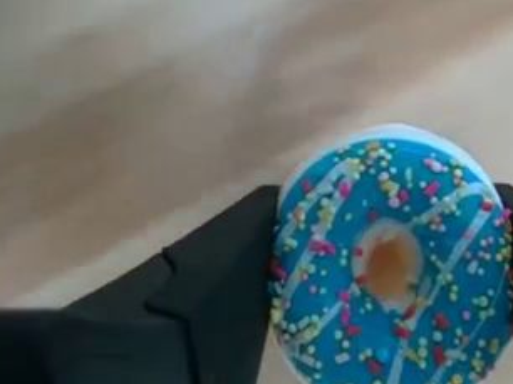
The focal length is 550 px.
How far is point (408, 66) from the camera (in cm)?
14.0
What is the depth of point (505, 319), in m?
0.089
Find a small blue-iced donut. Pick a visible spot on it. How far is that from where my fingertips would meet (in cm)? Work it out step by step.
Where the fingertips would meet: pixel (389, 214), depth ≈ 11.0 cm
Small blue-iced donut: pixel (393, 277), depth ≈ 8.9 cm
Forward = object depth - fingertip depth = 8.9 - 11.0 = -2.1 cm
Right of the fingertips ≈ -0.1 cm
Down from the fingertips ≈ 0.7 cm
Distance = √(forward² + right² + down²) = √((-2.1)² + (-0.1)² + 0.7²) = 2.2 cm
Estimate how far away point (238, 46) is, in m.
0.135
